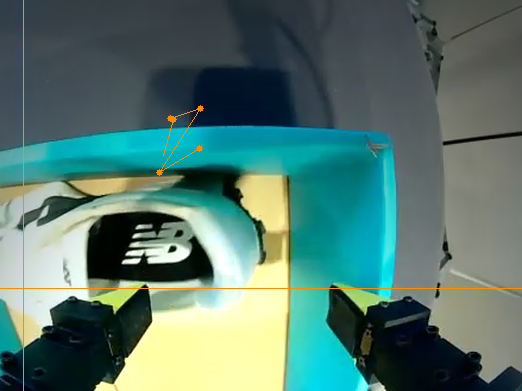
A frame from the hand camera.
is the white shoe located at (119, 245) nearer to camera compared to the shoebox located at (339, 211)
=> No
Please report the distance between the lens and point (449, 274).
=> Relative to the camera, point (449, 274) sits at a depth of 113.8 centimetres.
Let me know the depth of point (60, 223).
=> The depth at point (60, 223) is 10.6 centimetres.
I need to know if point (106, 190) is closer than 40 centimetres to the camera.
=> Yes
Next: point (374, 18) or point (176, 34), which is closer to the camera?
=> For point (374, 18) versus point (176, 34), closer to the camera is point (176, 34).
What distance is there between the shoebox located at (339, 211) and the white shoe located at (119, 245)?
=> The distance of the shoebox located at (339, 211) from the white shoe located at (119, 245) is about 15.2 centimetres.
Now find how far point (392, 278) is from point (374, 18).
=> The actual distance between point (374, 18) and point (392, 278) is close to 32.7 centimetres.
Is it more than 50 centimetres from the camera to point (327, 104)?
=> No
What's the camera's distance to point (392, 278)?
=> The range from the camera to point (392, 278) is 10.1 centimetres.
